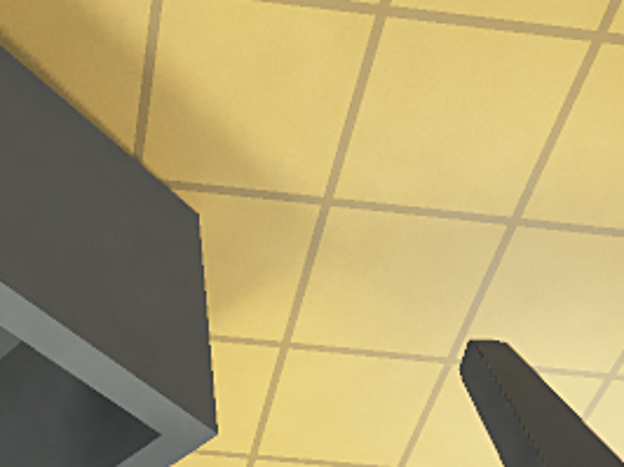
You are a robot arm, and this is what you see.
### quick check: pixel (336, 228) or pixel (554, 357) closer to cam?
Pixel (336, 228) is in front.

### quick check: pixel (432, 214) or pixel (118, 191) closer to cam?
Pixel (118, 191) is in front.

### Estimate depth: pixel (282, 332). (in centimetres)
Depth: 19.1cm.

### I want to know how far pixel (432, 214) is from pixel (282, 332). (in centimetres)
Close to 4.8cm.

